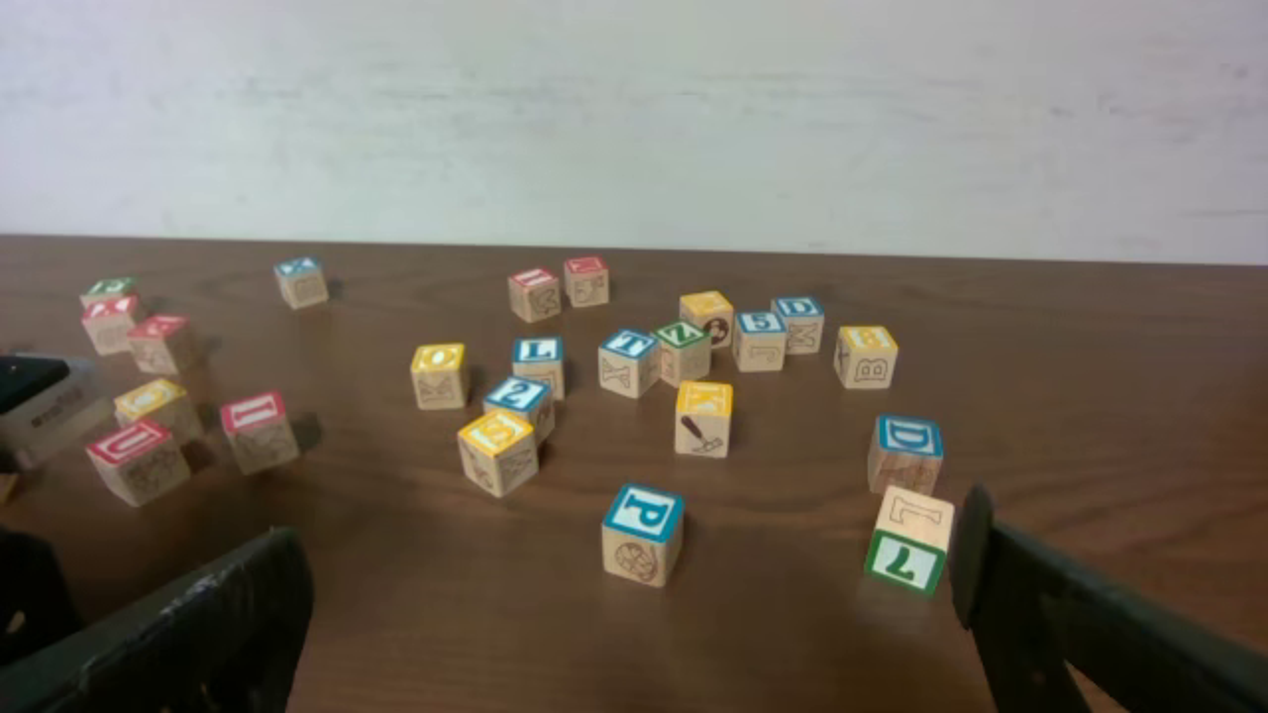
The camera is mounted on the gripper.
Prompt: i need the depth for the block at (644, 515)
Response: That's 11 inches.

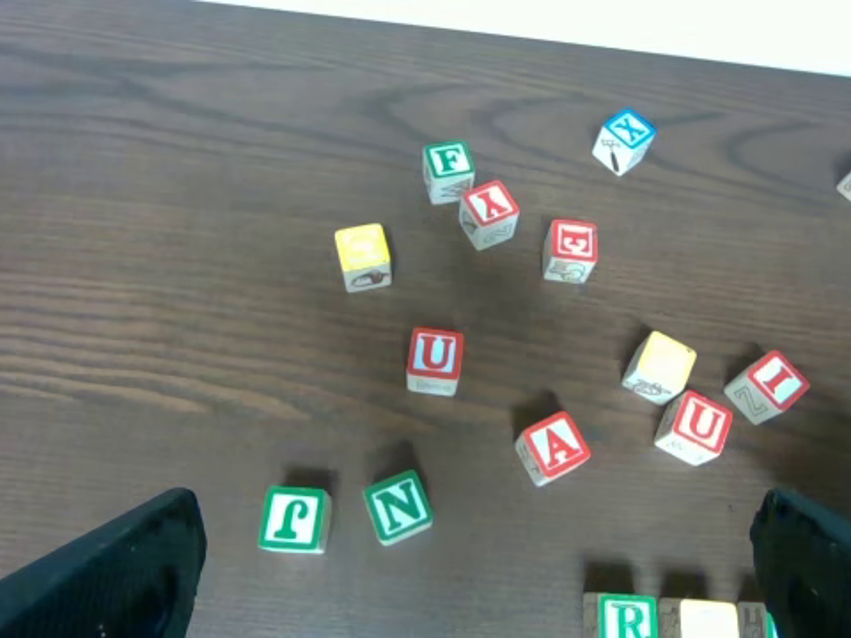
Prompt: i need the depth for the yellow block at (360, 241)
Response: That's 14 inches.

